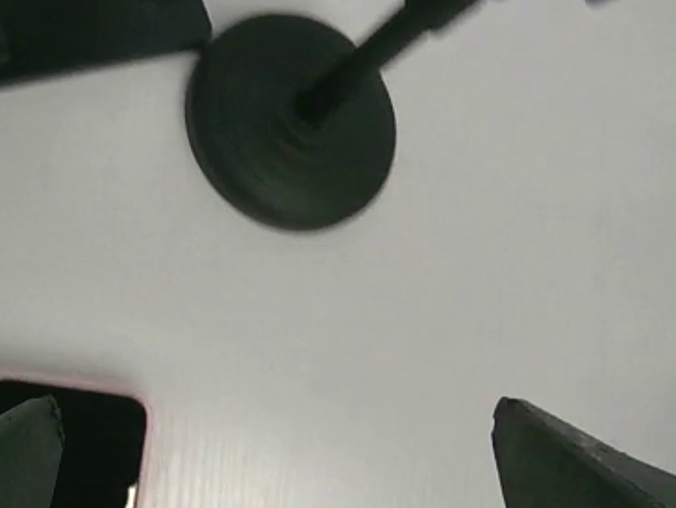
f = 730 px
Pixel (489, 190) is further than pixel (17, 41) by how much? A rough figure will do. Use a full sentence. Taking pixel (17, 41) as the reference, pixel (489, 190) is farther away by 12 cm.
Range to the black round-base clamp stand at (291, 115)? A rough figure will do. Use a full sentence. The black round-base clamp stand at (291, 115) sits 36 cm from the camera.
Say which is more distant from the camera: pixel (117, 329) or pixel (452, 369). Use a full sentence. Out of pixel (117, 329) and pixel (452, 369), the one further from the camera is pixel (452, 369).
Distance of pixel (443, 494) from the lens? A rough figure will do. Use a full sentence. In camera coordinates, pixel (443, 494) has a depth of 38 cm.
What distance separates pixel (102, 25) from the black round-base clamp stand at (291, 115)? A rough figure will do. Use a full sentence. Taking depth into account, pixel (102, 25) and the black round-base clamp stand at (291, 115) are 10 cm apart.
